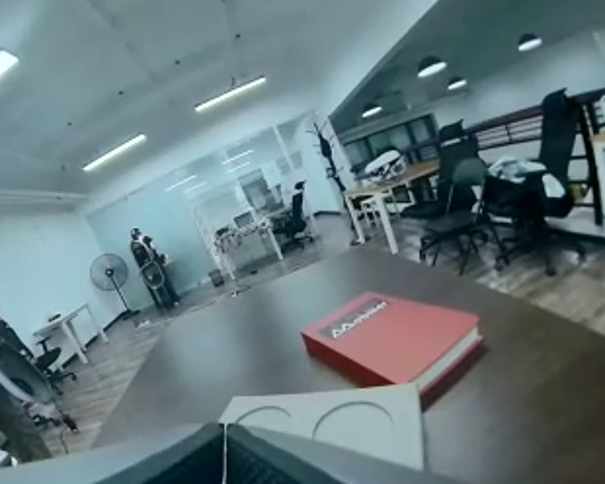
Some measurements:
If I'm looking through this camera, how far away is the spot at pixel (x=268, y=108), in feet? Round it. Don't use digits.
seventeen feet
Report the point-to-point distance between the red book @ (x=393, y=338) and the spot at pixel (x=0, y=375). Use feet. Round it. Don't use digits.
six feet
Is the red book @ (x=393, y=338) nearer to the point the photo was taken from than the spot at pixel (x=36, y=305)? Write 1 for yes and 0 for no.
1
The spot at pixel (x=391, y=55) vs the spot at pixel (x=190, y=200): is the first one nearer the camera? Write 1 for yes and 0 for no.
1
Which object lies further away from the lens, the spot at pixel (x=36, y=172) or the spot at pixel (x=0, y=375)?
the spot at pixel (x=36, y=172)
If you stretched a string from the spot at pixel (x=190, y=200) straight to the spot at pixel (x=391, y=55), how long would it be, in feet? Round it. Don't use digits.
thirteen feet
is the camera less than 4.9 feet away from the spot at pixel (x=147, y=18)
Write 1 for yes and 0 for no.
0
